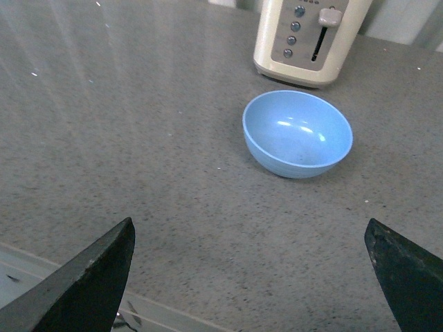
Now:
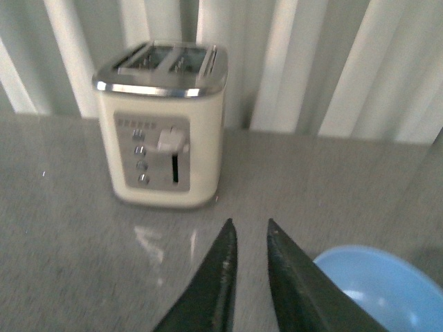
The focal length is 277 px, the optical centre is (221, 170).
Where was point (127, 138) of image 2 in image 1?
[289, 12]
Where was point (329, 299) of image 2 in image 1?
on the gripper
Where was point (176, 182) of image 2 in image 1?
[313, 60]
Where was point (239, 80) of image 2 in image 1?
out of view
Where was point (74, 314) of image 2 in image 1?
[236, 134]
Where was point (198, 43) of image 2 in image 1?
out of view
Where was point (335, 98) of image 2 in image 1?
out of view
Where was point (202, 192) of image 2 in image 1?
[328, 74]
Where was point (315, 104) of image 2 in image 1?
out of view
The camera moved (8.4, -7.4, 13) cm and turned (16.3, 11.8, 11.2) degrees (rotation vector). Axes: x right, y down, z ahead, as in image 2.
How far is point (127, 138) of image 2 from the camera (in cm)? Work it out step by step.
Match in image 1: (289, 12)
Lens distortion: small
Without the rotation = (289, 12) rotated by (-16.3, -11.8, -11.2) degrees = (206, 102)
Disparity in x = 206 − 127 = 79 px
Pixels from centre = 206 − 221 = -15 px
Depth = (focal length × move right − pixels from centre × move ahead) / disparity = (277 × 8.4 − (-15) × 13) / 79 = (2326.8 − (-195)) / 79 = 2521.8 / 79 = 31.9 cm
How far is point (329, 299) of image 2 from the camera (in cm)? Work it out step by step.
Match in image 1: it moves with the camera, so can't triangulate
Depth ≈ 6.3 cm
